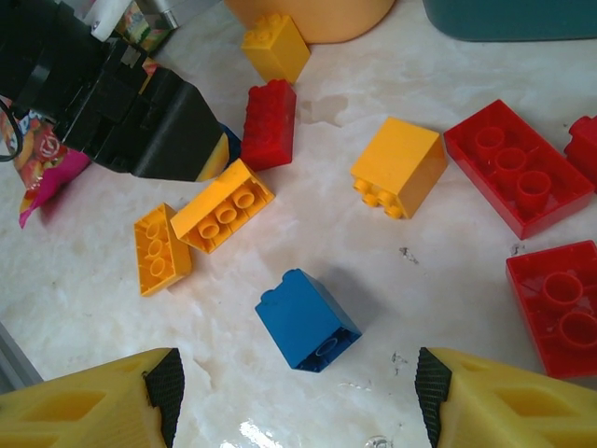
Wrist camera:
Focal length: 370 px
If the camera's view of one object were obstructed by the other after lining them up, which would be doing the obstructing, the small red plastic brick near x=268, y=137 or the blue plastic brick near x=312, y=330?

The blue plastic brick.

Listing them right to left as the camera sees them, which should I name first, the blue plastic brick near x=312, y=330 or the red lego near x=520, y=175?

The red lego.

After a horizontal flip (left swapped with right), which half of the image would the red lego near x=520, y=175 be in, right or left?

Left.

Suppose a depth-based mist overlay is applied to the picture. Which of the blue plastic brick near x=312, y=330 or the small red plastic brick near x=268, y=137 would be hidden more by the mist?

The small red plastic brick.

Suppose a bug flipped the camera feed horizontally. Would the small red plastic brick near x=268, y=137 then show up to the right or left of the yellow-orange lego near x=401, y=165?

Right.

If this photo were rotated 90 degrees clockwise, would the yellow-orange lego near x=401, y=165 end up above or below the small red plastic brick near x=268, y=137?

Below.

